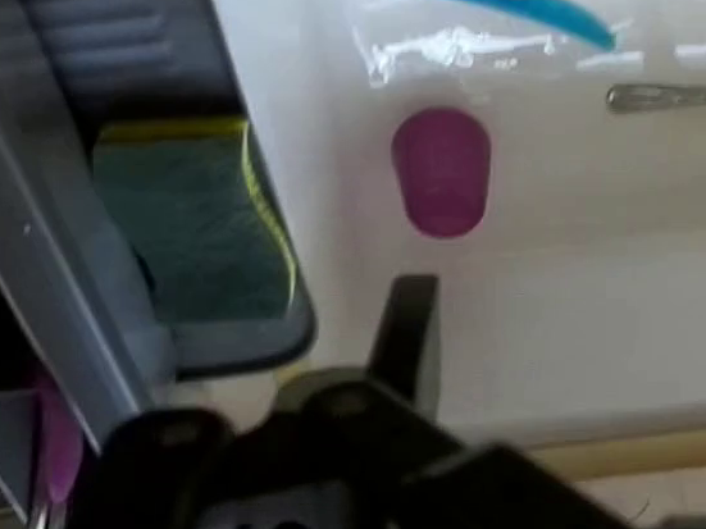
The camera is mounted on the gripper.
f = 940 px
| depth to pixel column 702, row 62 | 67.3 centimeters. |
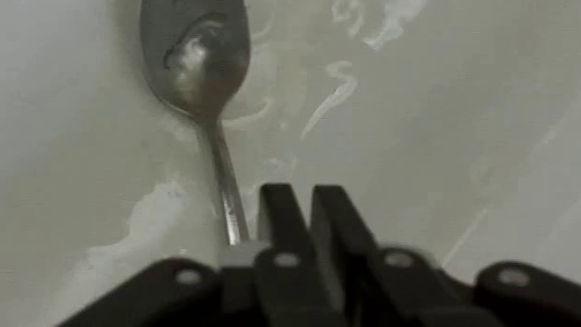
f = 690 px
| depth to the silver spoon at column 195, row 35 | 24.5 centimeters. |
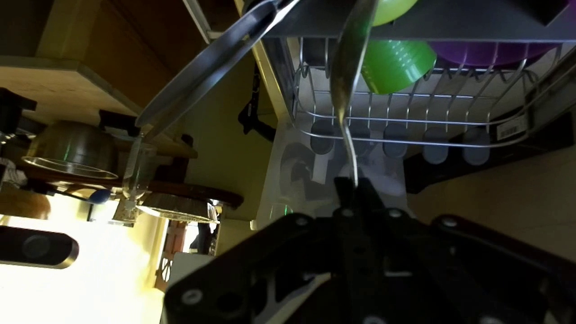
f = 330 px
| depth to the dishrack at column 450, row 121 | 53.1 centimeters. |
